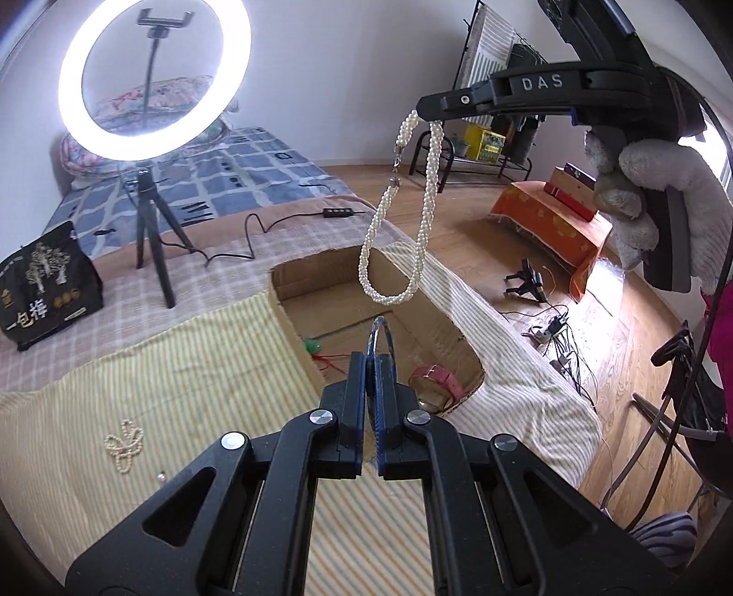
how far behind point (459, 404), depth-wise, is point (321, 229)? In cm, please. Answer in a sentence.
Point (321, 229) sits 29.8 cm further back.

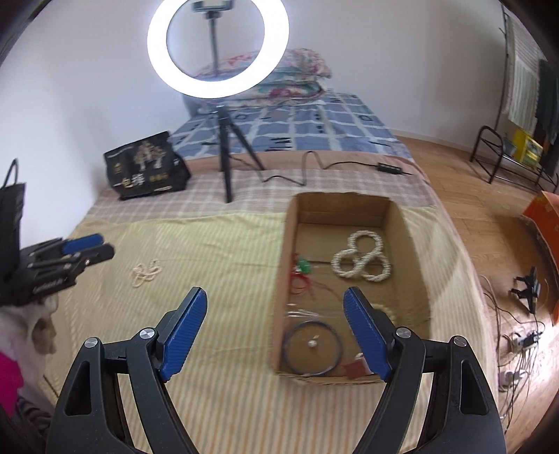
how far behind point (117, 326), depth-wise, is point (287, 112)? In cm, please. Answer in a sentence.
Point (287, 112) sits 64.4 cm further back.

